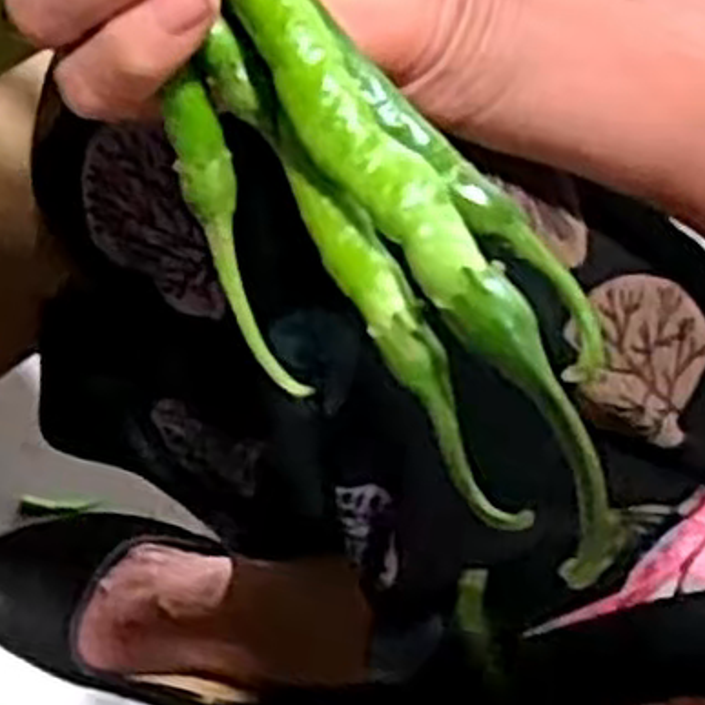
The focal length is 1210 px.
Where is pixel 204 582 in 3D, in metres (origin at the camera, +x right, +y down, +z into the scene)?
(-0.080, 0.120, 0.657)

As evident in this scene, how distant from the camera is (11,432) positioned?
707 millimetres

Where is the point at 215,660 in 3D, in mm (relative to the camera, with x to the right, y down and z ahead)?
(-72, 156, 643)

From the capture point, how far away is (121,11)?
236 millimetres

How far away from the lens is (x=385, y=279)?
0.236m

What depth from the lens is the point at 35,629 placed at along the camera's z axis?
664mm

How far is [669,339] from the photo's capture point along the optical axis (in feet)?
1.349

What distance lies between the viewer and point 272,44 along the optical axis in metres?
0.236

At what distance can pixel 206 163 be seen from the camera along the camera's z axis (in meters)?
0.260

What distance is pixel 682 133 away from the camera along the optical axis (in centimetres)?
34.3

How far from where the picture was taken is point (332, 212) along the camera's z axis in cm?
24.1
